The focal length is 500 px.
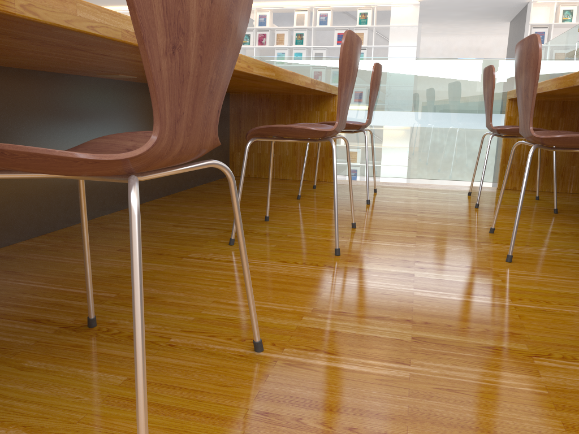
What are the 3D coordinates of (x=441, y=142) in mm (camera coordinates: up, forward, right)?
(484, 3240, 981)

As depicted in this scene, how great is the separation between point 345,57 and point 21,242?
1.20 m

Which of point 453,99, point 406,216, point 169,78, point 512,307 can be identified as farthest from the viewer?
point 453,99

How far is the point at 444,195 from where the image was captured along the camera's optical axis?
9.44 feet

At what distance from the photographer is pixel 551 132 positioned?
5.99 ft

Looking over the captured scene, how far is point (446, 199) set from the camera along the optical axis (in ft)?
9.00

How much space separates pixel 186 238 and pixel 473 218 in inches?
50.1

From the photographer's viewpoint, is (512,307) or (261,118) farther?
(261,118)

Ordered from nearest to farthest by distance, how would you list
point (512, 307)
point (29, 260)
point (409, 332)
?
point (409, 332)
point (512, 307)
point (29, 260)

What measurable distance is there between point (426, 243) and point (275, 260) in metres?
0.58

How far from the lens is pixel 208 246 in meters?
1.67

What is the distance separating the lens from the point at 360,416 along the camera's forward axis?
29.6 inches

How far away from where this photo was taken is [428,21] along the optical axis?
10.3 meters

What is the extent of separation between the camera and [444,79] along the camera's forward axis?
10.4 feet

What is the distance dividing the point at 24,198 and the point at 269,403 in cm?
127

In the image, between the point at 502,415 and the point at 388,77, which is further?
the point at 388,77

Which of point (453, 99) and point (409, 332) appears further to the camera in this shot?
point (453, 99)

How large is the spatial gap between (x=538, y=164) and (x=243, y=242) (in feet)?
7.79

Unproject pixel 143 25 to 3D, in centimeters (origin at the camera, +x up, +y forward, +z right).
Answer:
(20, 52, -15)

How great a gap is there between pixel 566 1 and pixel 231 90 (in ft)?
24.1

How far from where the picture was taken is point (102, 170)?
57 centimetres

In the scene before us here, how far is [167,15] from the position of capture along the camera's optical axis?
549 mm

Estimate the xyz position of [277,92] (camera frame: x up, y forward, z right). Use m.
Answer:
(0.77, 3.09, -0.08)
